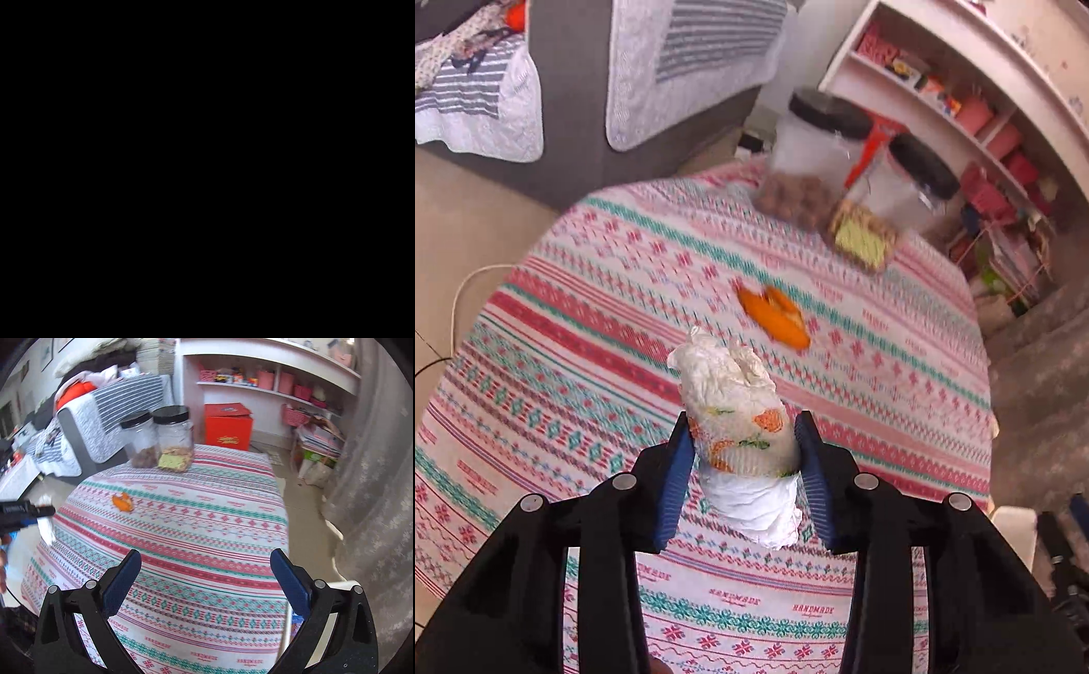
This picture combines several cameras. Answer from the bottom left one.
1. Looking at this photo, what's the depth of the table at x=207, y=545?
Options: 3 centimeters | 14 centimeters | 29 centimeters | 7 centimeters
29 centimeters
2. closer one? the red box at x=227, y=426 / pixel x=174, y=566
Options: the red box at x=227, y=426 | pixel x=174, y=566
pixel x=174, y=566
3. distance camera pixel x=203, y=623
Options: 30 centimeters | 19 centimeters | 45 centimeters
19 centimeters
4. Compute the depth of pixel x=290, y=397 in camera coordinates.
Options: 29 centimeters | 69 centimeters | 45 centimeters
69 centimeters
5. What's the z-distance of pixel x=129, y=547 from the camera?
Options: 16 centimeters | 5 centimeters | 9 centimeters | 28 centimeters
28 centimeters
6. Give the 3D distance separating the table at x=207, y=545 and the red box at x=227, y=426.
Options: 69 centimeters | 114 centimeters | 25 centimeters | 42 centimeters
69 centimeters
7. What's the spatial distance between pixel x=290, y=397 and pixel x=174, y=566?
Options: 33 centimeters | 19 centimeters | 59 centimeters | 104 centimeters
104 centimeters
